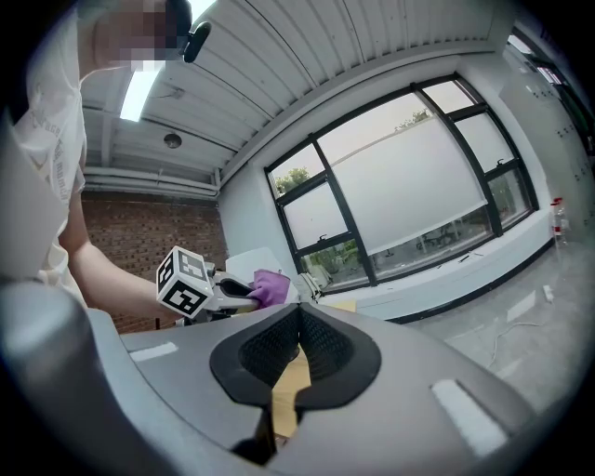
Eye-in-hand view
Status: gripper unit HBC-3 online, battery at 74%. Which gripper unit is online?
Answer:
The gripper unit online is HBC-3.
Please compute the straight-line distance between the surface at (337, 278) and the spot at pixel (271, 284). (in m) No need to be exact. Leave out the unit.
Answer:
1.7
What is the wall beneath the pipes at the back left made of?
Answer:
Brown brick.
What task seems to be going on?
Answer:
A person seems to be using a hand-held gripper to handle a purple item.
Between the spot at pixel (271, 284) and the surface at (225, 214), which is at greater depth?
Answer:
surface at (225, 214)
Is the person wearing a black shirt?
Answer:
No, the person's shirt is white.
